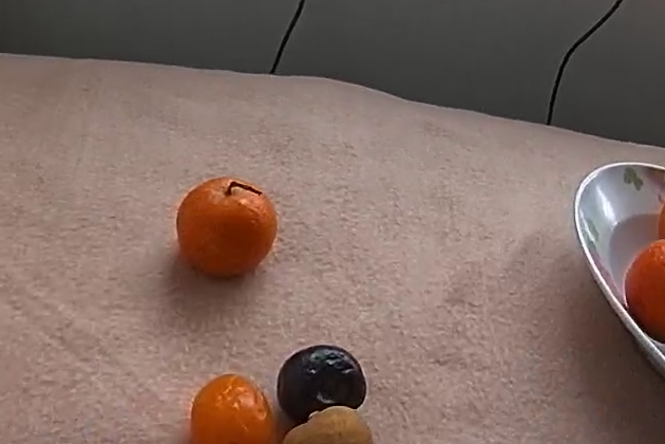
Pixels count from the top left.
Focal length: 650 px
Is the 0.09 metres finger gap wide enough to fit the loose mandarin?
Yep.
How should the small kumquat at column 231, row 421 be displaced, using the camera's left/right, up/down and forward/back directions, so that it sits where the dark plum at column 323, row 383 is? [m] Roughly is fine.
0.03 to the right, then 0.01 up, then 0.01 forward
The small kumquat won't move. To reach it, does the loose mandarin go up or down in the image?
down
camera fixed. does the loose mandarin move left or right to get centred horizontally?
right
